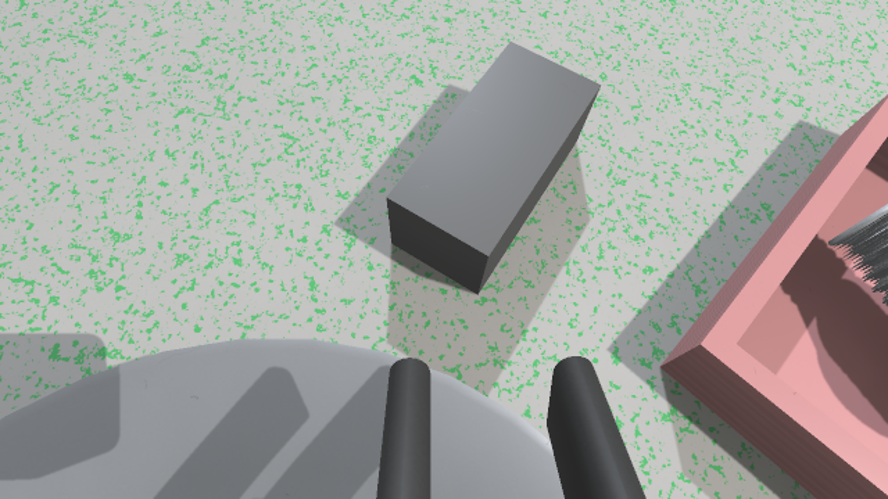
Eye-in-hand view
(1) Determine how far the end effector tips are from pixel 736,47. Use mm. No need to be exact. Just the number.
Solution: 214
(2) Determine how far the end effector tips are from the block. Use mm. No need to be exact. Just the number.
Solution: 85
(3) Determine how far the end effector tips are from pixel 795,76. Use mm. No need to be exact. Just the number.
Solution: 216
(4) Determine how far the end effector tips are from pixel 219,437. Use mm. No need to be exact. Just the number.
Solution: 87
